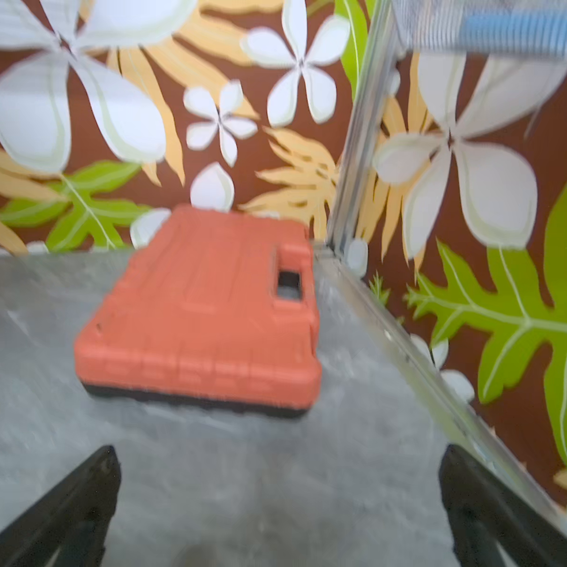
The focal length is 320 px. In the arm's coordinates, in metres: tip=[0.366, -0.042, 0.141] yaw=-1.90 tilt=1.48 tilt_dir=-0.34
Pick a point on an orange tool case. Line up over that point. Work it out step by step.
Orange tool case: at (202, 327)
Where the gripper would land: below the picture
Gap right in the picture ≈ -0.053 m
Gap up in the picture ≈ 0.147 m
Picture right, in the arm's axes = (cos(yaw), sin(yaw)) = (cos(-1.90), sin(-1.90)) = (-0.323, -0.946)
Picture up, in the arm's axes = (-sin(yaw), cos(yaw)) = (0.946, -0.323)
Move = gap right × picture right + gap up × picture up = -0.053 × (-0.323, -0.946) + 0.147 × (0.946, -0.323) = (0.156, 0.003) m
Target = tip + move = (0.366, -0.042) + (0.156, 0.003) = (0.522, -0.039) m
Distance to move = √(0.156² + 0.003²) = 0.156 m
Lined up already (within 0.02 m)? 0.156 ≥ 0.02, so no
